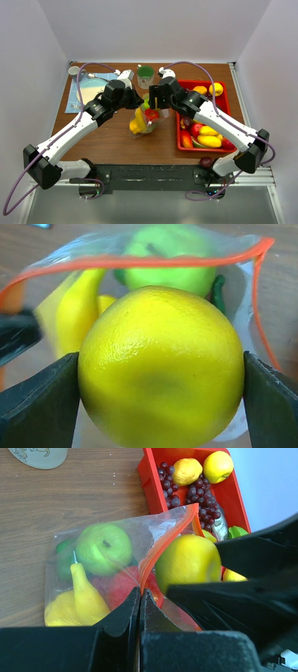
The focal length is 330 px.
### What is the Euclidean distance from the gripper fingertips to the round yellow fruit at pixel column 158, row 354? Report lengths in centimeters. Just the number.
3.1

